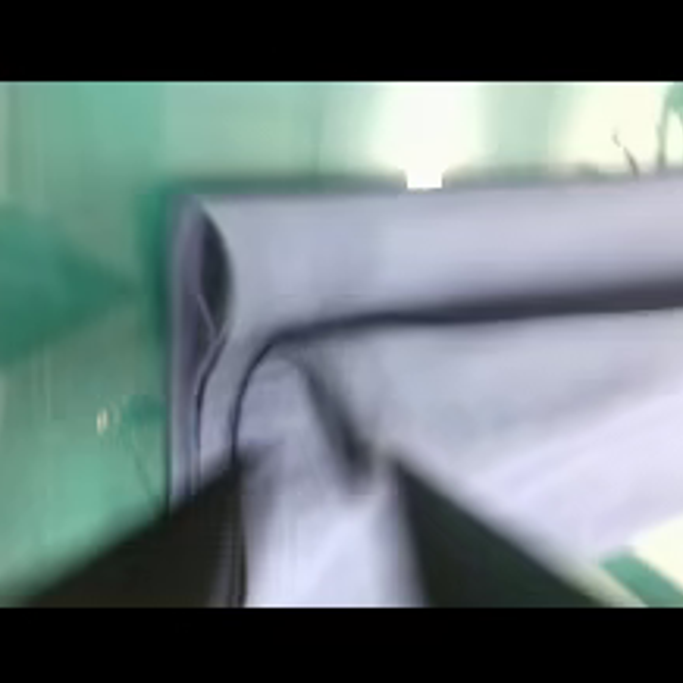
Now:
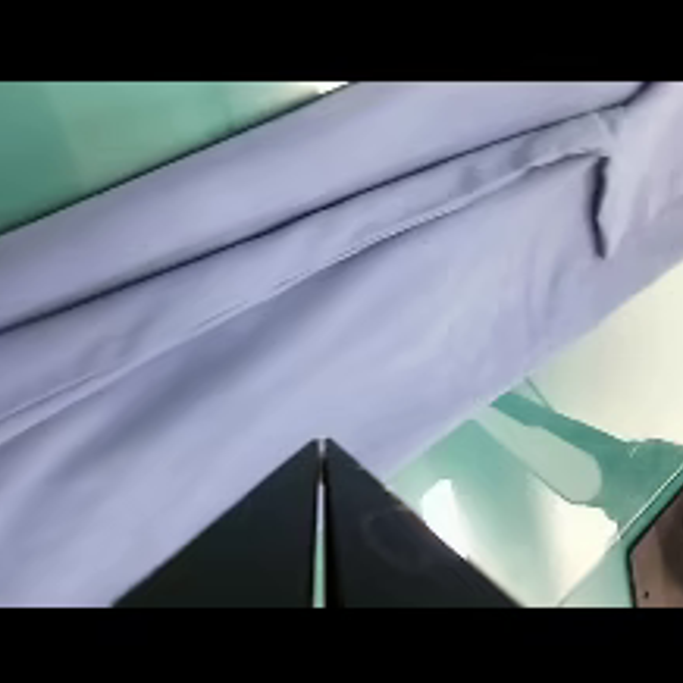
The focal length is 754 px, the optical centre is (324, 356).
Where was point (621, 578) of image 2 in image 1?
out of view
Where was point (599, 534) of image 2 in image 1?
out of view
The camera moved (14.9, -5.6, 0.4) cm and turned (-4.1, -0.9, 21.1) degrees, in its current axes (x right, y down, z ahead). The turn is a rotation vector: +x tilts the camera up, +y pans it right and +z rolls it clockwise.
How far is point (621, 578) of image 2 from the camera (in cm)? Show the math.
In image 1: out of view, so can't triangulate
Depth ≈ 59.9 cm
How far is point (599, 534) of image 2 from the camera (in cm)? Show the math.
In image 1: out of view, so can't triangulate
Depth ≈ 57.5 cm
